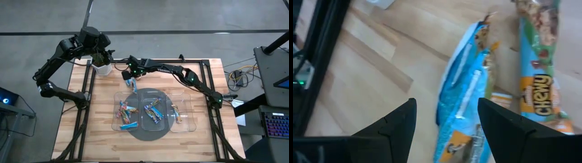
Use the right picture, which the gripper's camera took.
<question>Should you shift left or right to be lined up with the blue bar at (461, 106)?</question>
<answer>Right.</answer>
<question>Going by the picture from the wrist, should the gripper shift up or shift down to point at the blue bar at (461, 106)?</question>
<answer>Down.</answer>
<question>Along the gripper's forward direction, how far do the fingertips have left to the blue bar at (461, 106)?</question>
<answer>1.8 cm.</answer>
